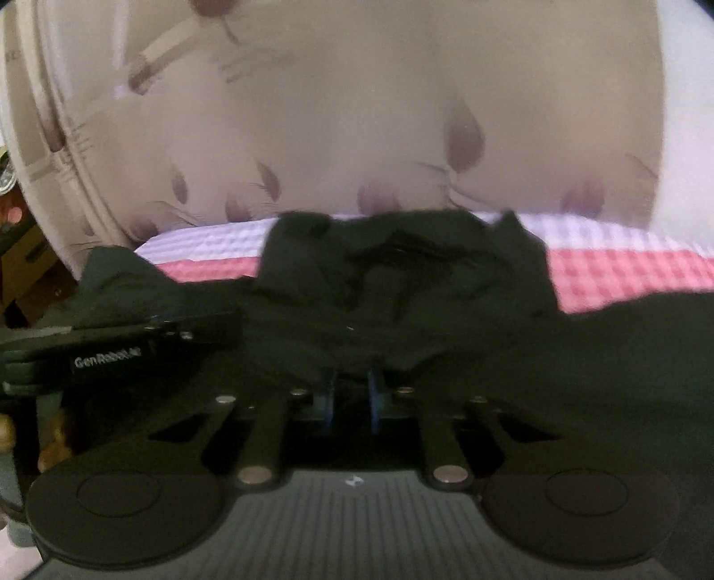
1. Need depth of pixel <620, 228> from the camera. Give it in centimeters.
27.3 cm.
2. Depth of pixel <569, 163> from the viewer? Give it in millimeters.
261 mm.
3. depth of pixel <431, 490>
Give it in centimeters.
5.3 cm.
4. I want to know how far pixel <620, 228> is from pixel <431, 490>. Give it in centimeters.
36.8 cm.
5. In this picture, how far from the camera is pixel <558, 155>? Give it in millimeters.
261 mm.
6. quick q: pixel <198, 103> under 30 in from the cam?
Yes.
